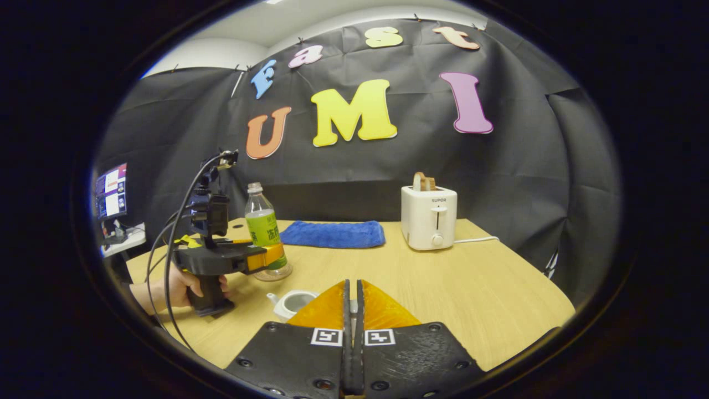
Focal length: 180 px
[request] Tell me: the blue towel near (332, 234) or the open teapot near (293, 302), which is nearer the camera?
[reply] open teapot
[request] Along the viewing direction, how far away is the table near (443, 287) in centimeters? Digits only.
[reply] 25.0
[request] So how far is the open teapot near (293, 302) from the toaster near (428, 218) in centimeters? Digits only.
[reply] 34.2
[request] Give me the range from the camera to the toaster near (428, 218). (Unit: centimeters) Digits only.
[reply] 39.1
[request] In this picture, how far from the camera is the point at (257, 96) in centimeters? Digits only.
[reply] 81.9
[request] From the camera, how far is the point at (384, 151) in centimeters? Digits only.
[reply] 62.2
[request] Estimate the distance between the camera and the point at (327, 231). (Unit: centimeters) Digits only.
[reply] 55.6
